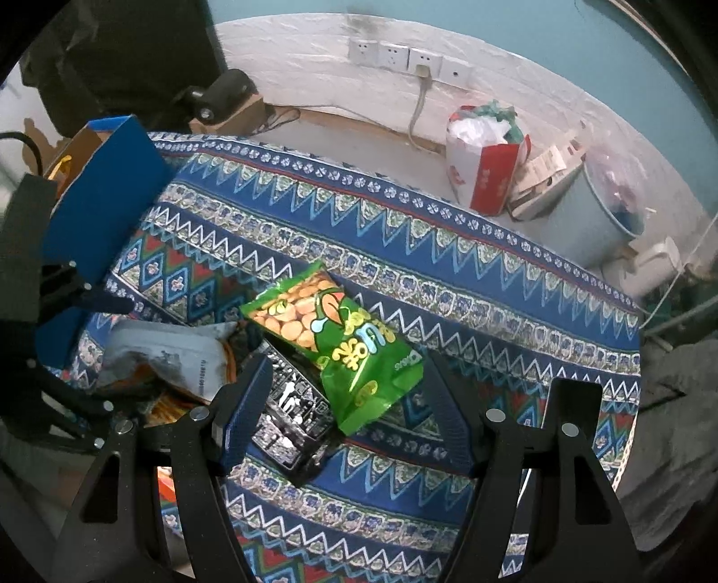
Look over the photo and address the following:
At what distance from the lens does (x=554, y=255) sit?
223 millimetres

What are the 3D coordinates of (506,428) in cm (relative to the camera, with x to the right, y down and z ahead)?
(4.7, 4.0, 6.4)

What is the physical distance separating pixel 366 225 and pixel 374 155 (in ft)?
2.079

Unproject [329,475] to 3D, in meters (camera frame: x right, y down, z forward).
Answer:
(-0.015, 0.150, 0.187)

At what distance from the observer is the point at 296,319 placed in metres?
0.191

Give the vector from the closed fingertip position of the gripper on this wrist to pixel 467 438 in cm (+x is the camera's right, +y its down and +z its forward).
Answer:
(3.3, 0.6, -6.3)

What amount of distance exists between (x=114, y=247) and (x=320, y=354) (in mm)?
289

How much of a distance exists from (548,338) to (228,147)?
0.408m

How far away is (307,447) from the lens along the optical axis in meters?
0.178

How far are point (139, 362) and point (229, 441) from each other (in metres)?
0.155

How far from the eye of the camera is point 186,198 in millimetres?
259

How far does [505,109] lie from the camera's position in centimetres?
46.9

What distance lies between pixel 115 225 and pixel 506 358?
443mm

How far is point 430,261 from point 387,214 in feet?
0.195

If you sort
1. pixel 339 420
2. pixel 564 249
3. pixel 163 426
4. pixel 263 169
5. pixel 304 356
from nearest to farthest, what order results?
1. pixel 163 426
2. pixel 339 420
3. pixel 304 356
4. pixel 263 169
5. pixel 564 249

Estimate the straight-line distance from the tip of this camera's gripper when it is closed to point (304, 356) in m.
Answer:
0.080

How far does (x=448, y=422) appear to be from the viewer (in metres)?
0.081

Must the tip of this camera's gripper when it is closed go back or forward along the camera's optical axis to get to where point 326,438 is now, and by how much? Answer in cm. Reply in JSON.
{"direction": "forward", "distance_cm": 5.1}

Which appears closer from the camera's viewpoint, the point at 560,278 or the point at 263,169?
the point at 560,278

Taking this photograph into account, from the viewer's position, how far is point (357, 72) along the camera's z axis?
62.4 centimetres

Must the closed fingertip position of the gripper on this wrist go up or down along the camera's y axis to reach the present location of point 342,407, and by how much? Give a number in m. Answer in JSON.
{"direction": "down", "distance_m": 0.041}

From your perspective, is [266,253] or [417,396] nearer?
[417,396]

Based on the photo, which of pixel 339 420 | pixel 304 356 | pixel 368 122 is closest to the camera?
pixel 339 420

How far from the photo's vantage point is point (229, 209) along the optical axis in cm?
26.5

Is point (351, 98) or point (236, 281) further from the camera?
point (351, 98)

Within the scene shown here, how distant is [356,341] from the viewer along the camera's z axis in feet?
0.590

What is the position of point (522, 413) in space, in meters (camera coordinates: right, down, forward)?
(0.158, 0.112, 0.195)
